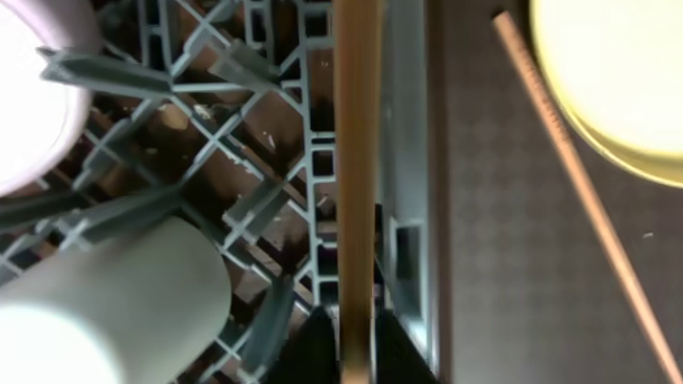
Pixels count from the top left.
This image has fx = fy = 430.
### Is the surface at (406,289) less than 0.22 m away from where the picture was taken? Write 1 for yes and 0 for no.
1

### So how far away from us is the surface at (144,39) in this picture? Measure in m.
0.200 m.

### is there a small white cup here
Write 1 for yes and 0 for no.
1

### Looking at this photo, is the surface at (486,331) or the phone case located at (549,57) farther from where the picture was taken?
Phone case not found.

